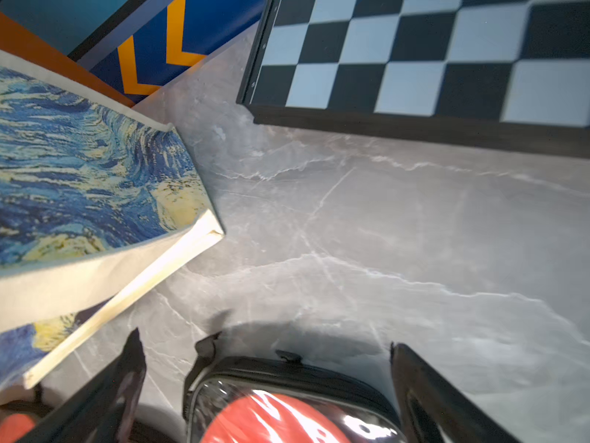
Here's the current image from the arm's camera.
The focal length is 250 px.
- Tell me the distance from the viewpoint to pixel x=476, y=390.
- 6.9 in.
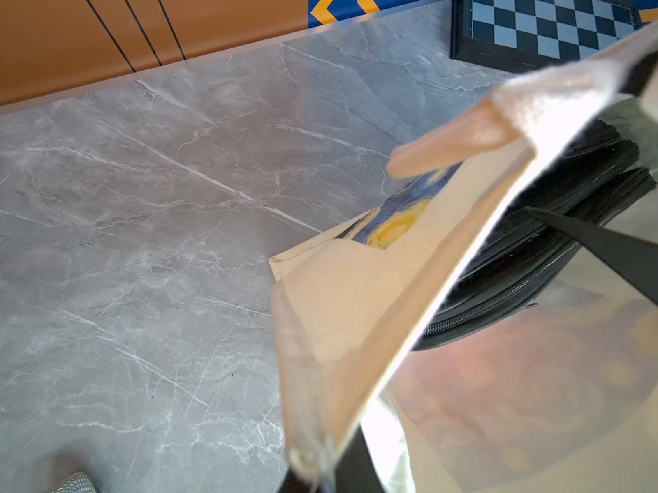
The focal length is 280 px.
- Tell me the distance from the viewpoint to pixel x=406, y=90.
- 16.6 in.
